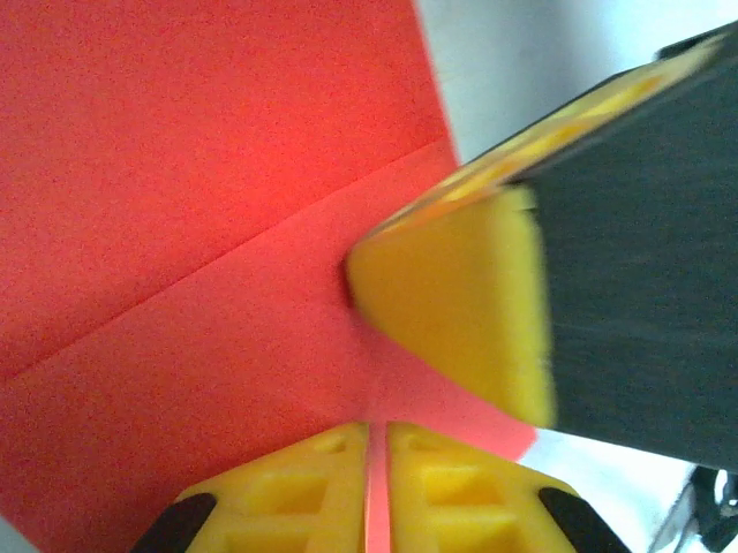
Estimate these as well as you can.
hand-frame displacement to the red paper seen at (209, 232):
27 mm to the left; 47 mm up; 1 mm back
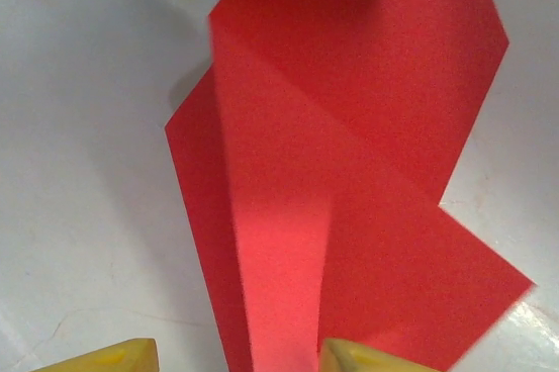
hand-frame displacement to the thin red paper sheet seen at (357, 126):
44 mm to the right; 36 mm up; 77 mm forward
